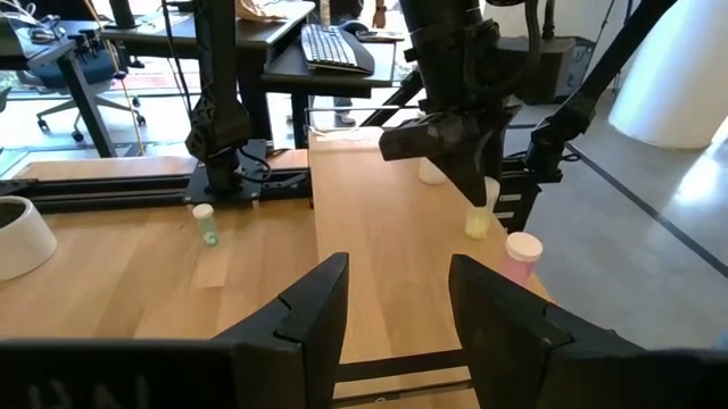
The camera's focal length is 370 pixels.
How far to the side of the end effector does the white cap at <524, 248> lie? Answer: Right by 10.9cm
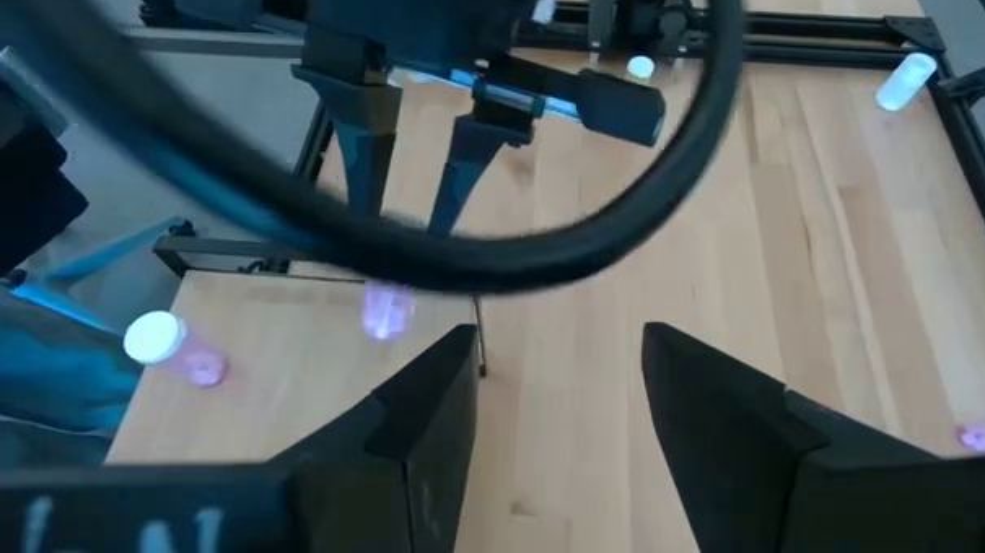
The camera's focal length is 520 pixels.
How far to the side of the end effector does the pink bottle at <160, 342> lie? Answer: Left by 19.6cm
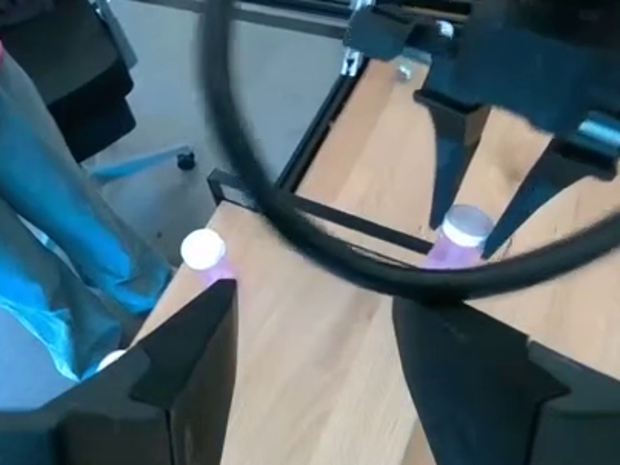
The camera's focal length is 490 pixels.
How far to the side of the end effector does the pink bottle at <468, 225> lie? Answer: Right by 9.1cm
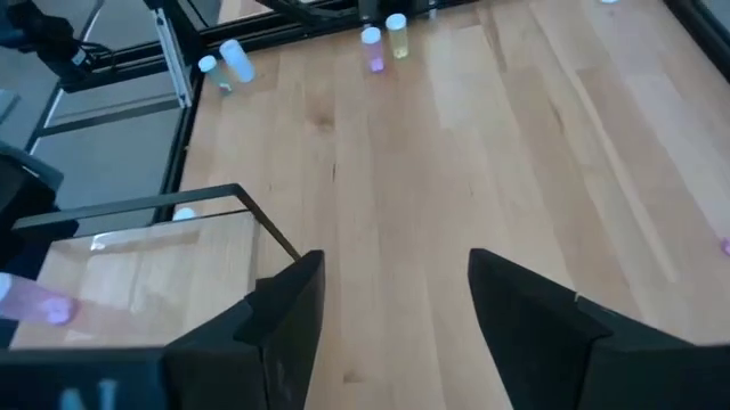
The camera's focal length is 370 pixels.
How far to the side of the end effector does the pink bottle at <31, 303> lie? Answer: Left by 24.8cm
